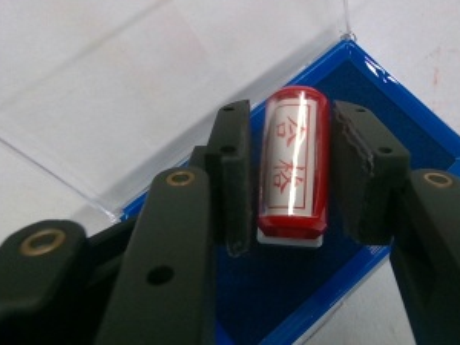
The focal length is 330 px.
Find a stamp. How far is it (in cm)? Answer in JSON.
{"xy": [292, 164], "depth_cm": 9.7}
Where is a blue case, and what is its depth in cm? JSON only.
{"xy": [434, 144], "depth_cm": 14.2}
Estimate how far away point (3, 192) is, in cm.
16.0
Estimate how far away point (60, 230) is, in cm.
6.2
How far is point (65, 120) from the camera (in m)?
0.17
